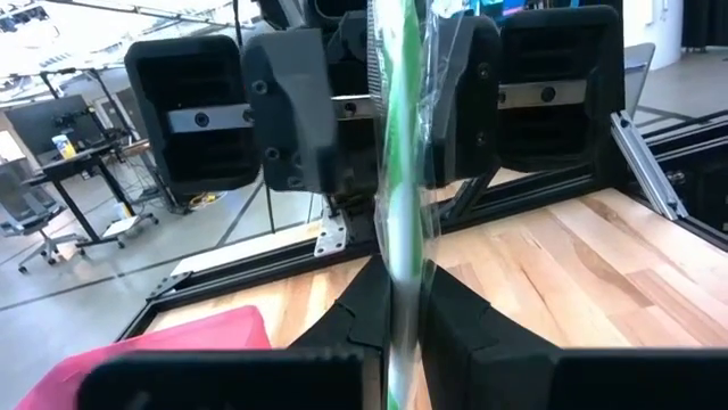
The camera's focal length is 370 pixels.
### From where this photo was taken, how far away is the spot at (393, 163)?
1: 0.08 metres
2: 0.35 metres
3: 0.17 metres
1

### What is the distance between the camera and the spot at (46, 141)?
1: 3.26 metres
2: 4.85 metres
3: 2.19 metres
1

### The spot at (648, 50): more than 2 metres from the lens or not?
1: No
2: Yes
1

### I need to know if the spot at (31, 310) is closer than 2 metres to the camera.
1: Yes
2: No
2

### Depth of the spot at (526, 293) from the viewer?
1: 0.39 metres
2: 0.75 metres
1

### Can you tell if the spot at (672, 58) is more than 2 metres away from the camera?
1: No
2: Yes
2

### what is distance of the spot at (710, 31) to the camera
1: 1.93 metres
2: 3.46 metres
2

